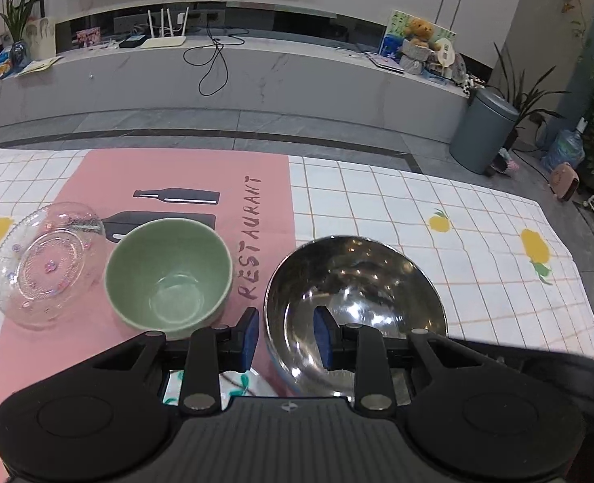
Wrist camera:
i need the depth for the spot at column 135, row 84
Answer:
~42.2 in
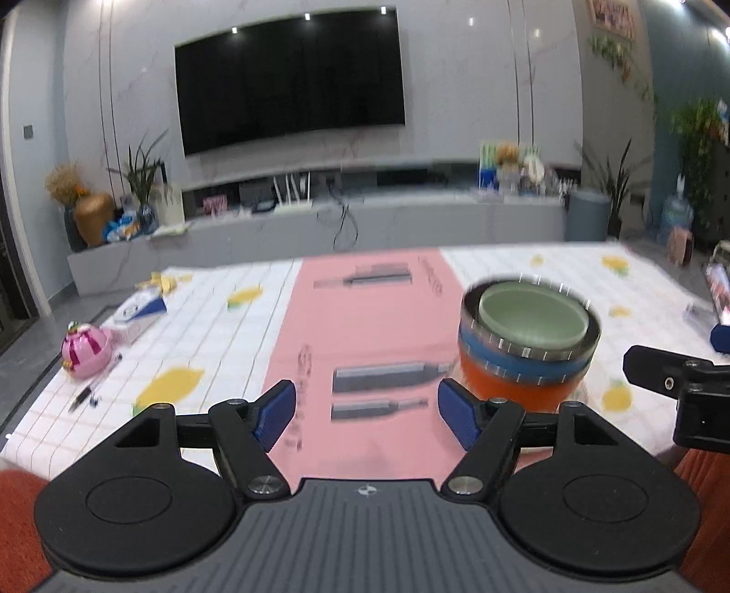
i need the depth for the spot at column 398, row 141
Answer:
~65.5 in
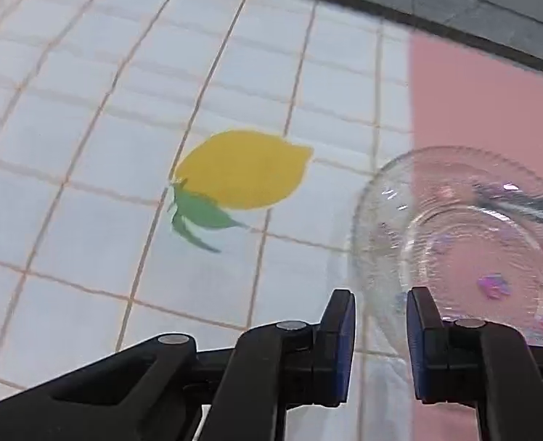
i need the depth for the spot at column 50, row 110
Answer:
~10.4 in
